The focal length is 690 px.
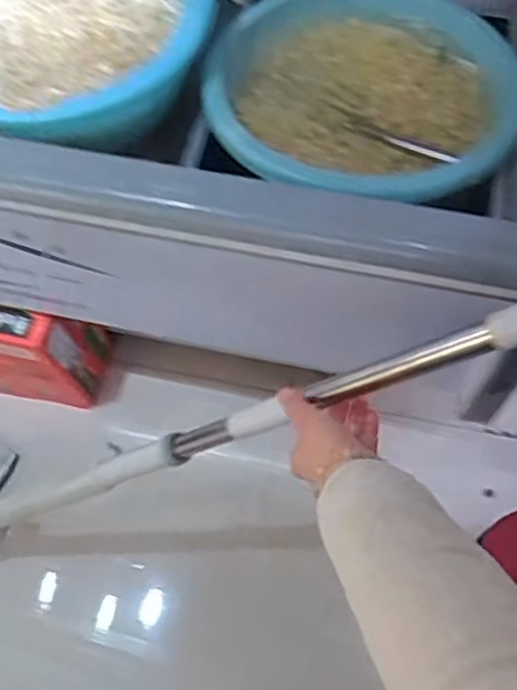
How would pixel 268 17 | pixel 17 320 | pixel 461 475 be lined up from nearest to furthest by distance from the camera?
pixel 268 17 < pixel 17 320 < pixel 461 475

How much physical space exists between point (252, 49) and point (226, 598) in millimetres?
886

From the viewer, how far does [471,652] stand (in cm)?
36.5

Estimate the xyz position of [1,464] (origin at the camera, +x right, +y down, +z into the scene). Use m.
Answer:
(-0.466, 0.215, 1.283)

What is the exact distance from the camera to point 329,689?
3.827 ft

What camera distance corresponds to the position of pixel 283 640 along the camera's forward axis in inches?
47.13

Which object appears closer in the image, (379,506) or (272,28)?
(379,506)

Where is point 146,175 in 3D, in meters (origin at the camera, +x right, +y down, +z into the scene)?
(-0.119, -0.182, 0.733)

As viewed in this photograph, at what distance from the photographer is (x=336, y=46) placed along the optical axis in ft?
2.95

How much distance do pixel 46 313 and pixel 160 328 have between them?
0.18 meters

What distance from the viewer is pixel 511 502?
50.34 inches

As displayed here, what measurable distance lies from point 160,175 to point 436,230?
29.4cm

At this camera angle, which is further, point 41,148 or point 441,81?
point 441,81

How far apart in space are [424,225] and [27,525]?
36.00 inches

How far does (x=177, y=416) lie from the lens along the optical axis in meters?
1.38

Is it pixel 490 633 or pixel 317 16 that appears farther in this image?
pixel 317 16

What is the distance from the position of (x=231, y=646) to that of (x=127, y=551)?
24.7cm

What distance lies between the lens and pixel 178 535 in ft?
4.26

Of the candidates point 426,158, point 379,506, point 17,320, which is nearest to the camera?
point 379,506

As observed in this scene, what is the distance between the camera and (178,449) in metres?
0.77

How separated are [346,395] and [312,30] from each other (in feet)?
1.79

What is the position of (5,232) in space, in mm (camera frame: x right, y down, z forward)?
(-321, -145, 880)

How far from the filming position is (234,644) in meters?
1.20
